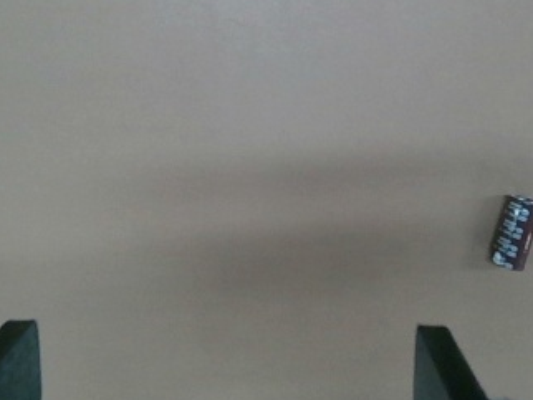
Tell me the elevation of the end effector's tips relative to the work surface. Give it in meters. 0.41
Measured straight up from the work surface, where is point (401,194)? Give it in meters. 0.00
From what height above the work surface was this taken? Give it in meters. 0.57
